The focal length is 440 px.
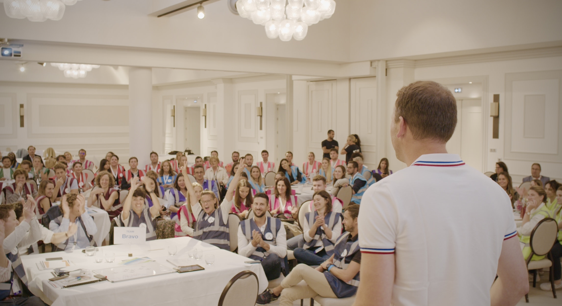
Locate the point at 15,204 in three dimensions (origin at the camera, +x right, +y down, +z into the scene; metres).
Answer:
(-2.44, 0.47, 4.09)

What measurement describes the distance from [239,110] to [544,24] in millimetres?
10446

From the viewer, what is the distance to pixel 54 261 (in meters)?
3.96

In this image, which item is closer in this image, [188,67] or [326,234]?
[326,234]

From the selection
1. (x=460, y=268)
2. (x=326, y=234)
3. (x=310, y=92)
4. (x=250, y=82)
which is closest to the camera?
(x=460, y=268)

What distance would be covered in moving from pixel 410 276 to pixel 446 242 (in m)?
0.13

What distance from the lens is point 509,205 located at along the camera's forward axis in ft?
4.13

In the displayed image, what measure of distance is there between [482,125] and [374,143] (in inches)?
109

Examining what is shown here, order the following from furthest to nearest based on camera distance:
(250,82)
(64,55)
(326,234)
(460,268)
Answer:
(250,82)
(64,55)
(326,234)
(460,268)

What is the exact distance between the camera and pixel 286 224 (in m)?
6.14

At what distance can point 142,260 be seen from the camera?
4.00 metres

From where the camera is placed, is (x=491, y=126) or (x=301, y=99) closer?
(x=491, y=126)

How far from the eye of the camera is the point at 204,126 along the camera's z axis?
18156 mm

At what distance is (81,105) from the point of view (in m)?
19.1

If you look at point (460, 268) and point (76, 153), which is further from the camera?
point (76, 153)

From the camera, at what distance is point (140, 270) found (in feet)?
12.1

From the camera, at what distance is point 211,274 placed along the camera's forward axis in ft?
12.1

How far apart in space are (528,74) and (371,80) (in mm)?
3798

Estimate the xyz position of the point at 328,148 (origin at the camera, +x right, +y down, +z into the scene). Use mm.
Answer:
(1329, -136, 12367)

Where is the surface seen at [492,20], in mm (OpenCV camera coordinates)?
(4500, -2826, 9461)

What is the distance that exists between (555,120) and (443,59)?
2.93m

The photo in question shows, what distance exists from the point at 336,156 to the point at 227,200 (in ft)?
17.0

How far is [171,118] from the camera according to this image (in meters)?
20.2
